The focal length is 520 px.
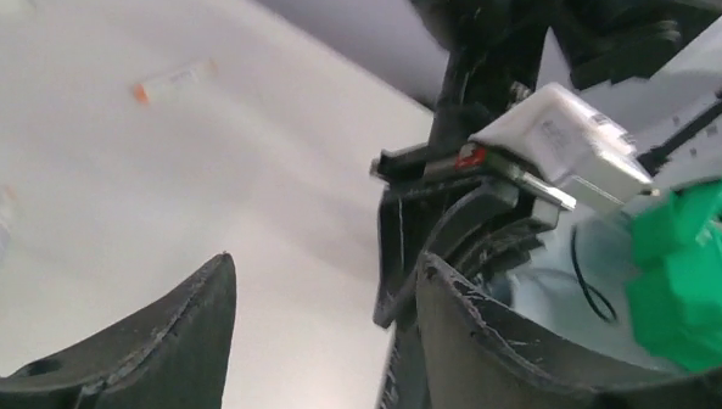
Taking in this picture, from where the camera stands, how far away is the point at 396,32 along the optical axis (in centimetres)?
78.3

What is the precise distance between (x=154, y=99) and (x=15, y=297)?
254mm

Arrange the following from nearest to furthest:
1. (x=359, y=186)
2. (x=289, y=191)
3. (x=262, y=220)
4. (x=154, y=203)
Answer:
1. (x=154, y=203)
2. (x=262, y=220)
3. (x=289, y=191)
4. (x=359, y=186)

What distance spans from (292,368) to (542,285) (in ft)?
1.28

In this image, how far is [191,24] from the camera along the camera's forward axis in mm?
647

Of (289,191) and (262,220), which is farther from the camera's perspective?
(289,191)

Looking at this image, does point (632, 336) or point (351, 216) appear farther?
point (632, 336)

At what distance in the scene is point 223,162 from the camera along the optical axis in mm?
569

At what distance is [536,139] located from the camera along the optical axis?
0.24 meters

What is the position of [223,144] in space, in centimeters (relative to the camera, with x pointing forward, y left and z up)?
(58.2, 15.6, 6.8)

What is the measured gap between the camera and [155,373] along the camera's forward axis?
0.08 meters

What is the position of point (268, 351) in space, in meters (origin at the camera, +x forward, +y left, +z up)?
(0.490, 0.088, -0.139)

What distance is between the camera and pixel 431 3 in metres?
0.27

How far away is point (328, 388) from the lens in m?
0.50

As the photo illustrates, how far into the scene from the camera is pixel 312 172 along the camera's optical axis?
24.66 inches

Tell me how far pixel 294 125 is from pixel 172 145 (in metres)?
0.16

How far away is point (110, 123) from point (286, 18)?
369 millimetres

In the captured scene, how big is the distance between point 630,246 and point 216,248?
0.69 meters

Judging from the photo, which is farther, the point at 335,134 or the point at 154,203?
the point at 335,134

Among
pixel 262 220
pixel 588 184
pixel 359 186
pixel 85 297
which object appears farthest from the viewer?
pixel 359 186

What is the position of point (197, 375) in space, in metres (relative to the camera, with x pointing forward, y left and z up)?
(0.104, 0.033, -0.035)

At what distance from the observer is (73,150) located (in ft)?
1.60

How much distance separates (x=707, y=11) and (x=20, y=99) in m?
0.56
